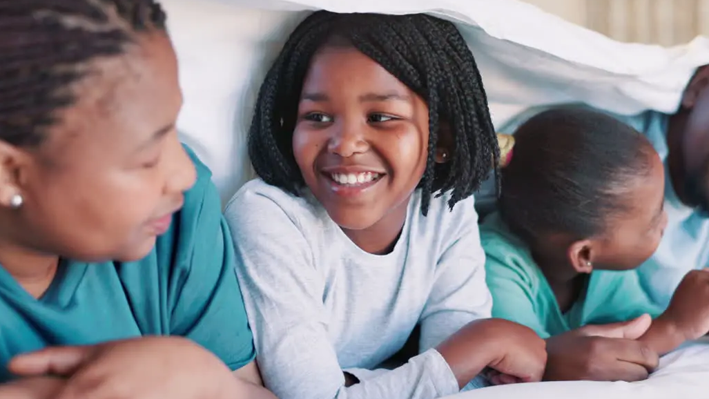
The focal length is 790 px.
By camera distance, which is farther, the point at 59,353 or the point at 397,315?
the point at 397,315

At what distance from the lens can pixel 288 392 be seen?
2.28ft

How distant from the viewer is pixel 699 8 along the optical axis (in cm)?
201

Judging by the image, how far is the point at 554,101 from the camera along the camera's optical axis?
1.02 meters

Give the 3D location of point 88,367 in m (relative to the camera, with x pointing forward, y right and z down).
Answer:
(0.50, -0.17, 0.11)

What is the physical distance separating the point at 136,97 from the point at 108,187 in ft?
0.19

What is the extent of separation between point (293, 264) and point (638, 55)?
53cm

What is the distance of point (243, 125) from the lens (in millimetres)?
795

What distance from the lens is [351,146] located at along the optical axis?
72cm

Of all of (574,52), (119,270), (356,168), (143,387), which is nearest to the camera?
(143,387)

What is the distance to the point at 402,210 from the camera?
86 centimetres

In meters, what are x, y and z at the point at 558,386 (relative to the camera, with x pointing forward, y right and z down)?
(0.65, 0.17, 0.15)

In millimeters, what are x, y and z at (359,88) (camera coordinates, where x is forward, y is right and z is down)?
(732, 4, -102)

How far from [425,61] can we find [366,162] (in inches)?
4.4

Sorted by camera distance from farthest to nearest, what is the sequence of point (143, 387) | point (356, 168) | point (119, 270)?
1. point (356, 168)
2. point (119, 270)
3. point (143, 387)

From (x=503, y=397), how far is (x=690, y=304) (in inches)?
15.7

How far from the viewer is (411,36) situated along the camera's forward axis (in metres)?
0.76

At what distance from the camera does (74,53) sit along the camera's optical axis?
18.4 inches

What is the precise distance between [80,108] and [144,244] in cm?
11

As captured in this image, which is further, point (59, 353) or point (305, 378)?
point (305, 378)

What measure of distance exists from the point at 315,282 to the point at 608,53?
1.50ft

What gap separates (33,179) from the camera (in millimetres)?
489
